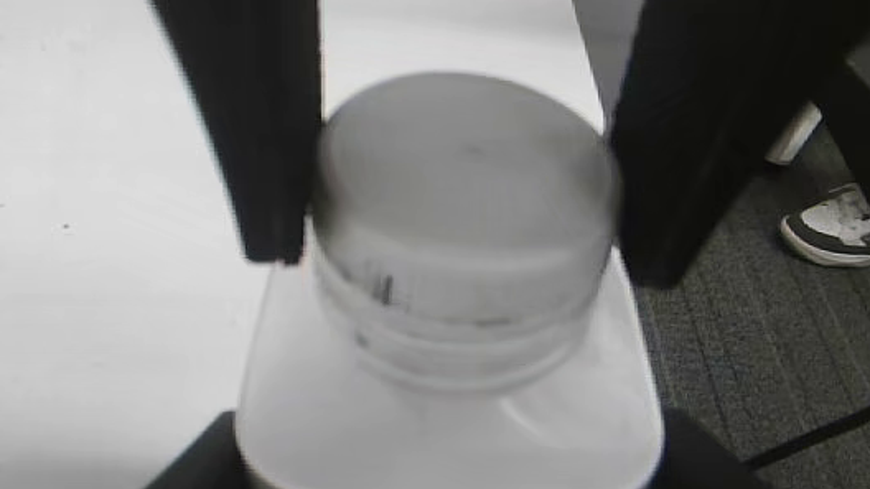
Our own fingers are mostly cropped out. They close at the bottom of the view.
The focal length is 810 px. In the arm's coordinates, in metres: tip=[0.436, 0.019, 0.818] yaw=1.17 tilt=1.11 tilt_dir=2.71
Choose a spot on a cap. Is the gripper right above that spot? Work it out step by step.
Cap: pixel (467, 188)
Where the gripper would land: (451, 474)
Offset right in the image ~ -0.002 m
Offset up in the image ~ 0.013 m
Image right, in the arm's axes = (cos(yaw), sin(yaw)) = (cos(1.17), sin(1.17)) = (0.390, 0.921)
Image up, in the arm's axes = (-sin(yaw), cos(yaw)) = (-0.921, 0.390)
Move = offset right * image right + offset up * image up = -0.002 * (0.390, 0.921) + 0.013 * (-0.921, 0.390) = (-0.013, 0.003) m
Target = tip + move = (0.436, 0.019) + (-0.013, 0.003) = (0.423, 0.022) m
Distance to move = sqrt((-0.013)**2 + 0.003**2) = 0.013 m
Lined up (within 0.02 m)? 0.013 < 0.02, so yes
